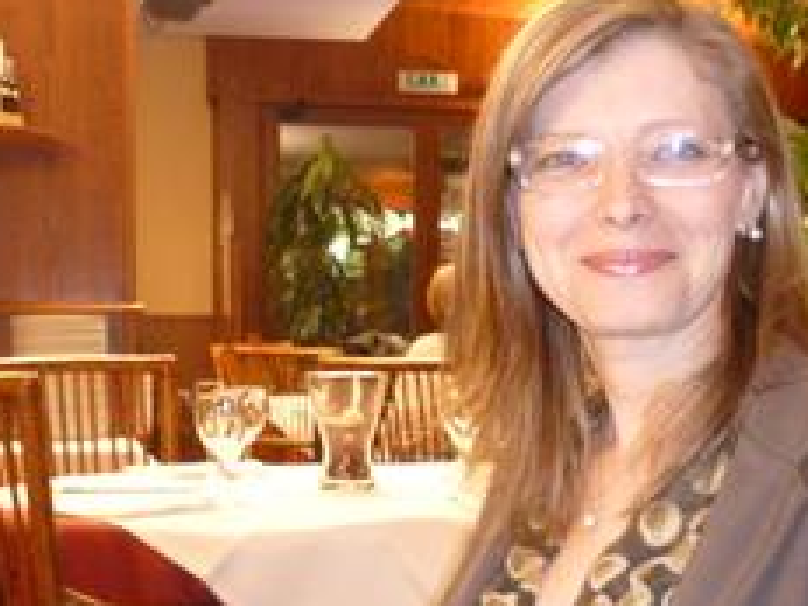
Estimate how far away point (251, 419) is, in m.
3.068
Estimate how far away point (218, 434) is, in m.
2.967
